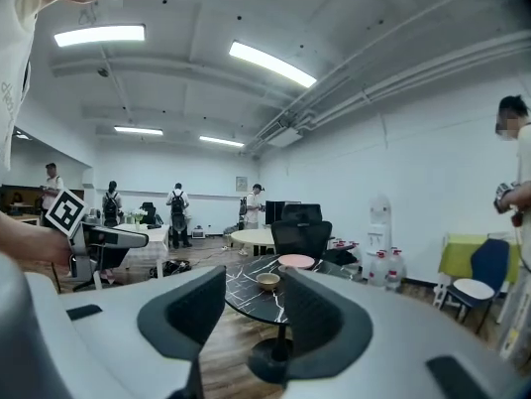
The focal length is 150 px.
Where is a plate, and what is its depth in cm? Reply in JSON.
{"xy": [295, 261], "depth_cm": 99.8}
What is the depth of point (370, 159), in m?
2.080
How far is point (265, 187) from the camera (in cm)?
511.3
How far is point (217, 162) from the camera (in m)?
5.006
